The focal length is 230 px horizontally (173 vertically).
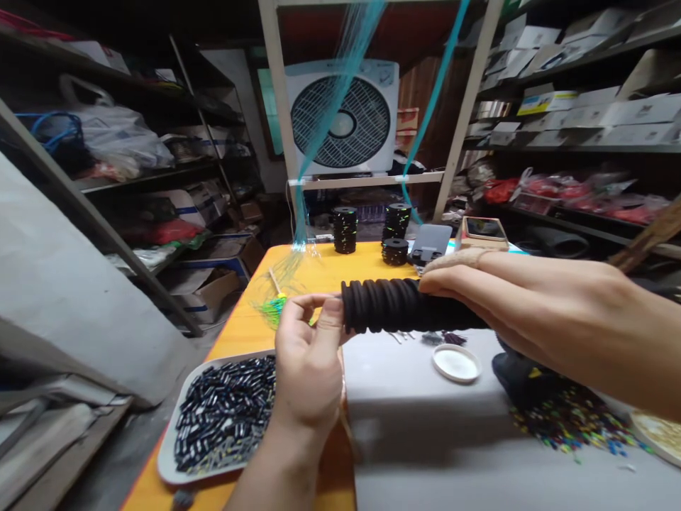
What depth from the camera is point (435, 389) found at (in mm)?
265

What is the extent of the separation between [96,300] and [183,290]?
1.393 ft

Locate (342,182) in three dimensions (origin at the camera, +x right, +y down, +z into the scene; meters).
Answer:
(0.005, -0.267, 0.624)

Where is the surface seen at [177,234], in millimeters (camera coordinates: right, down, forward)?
(-726, -121, 969)

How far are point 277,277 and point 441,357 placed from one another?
14.28 inches

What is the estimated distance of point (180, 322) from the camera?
1.018 m

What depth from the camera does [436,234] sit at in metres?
0.509

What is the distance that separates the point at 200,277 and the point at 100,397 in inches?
24.98

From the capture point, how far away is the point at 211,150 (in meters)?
1.426

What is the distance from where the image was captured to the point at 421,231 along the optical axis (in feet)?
1.699

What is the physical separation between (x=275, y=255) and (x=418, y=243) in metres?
0.361

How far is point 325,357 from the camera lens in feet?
0.493

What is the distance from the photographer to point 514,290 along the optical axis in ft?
0.341

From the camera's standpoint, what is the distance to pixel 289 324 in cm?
18.3

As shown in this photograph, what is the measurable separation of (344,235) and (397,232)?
138 millimetres

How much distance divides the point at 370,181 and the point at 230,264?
0.937m

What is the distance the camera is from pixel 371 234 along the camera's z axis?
0.888 metres

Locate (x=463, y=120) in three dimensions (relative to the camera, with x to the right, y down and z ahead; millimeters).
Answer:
(296, -434, 557)
